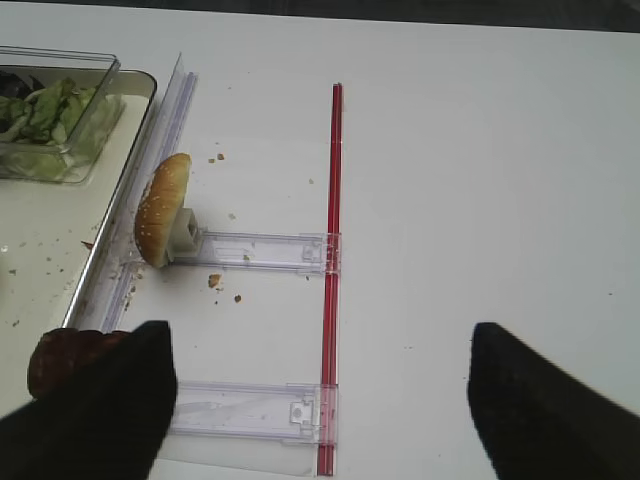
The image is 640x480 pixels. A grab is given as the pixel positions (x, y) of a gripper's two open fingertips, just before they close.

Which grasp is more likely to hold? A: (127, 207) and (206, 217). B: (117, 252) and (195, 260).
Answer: A

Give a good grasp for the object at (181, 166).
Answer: [[134, 204], [202, 218]]

